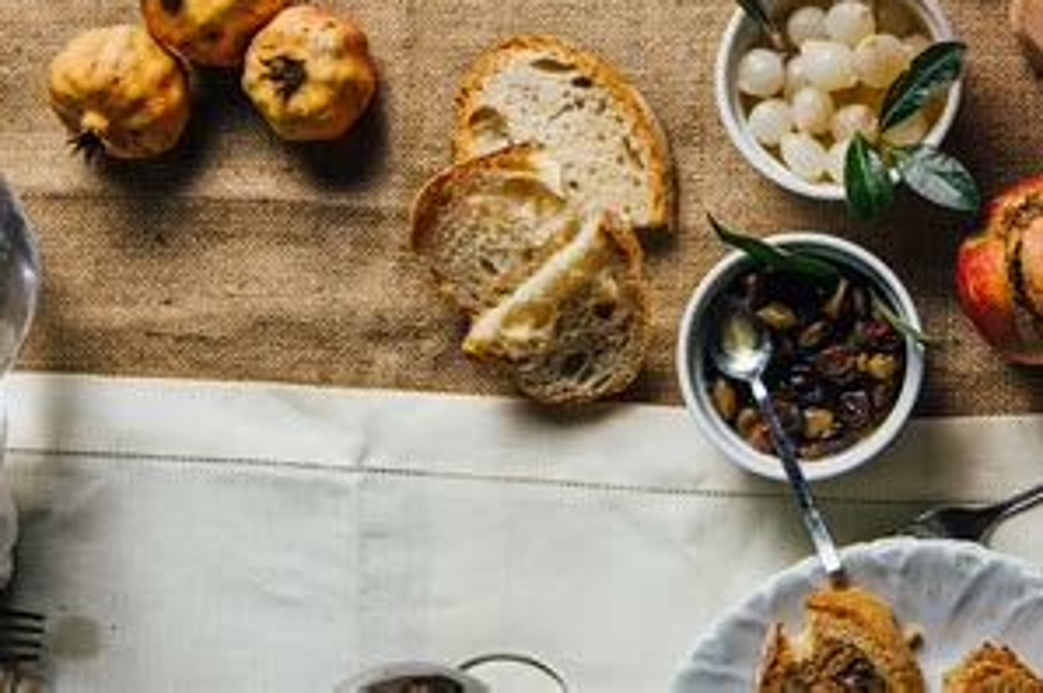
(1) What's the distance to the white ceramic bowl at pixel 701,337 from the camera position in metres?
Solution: The white ceramic bowl at pixel 701,337 lies at roughly 1.21 m from the camera.
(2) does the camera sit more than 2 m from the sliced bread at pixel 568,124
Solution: nope
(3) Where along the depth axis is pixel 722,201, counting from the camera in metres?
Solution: Pixel 722,201 lies at roughly 1.25 m from the camera.
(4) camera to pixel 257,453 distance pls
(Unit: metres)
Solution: From the viewpoint of this photo, pixel 257,453 is 1.25 m away.
